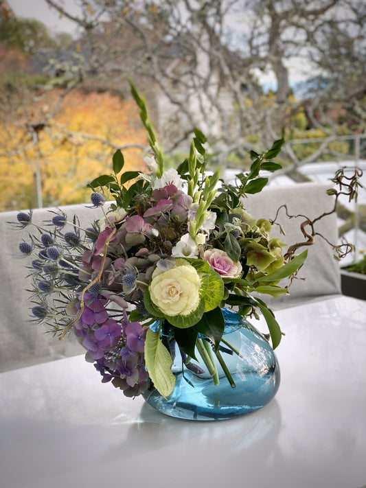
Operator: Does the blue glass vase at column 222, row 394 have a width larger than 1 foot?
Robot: no
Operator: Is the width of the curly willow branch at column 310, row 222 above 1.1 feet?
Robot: no
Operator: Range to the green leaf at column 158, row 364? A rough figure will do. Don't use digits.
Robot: four feet
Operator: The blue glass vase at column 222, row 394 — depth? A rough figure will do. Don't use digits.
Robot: four feet
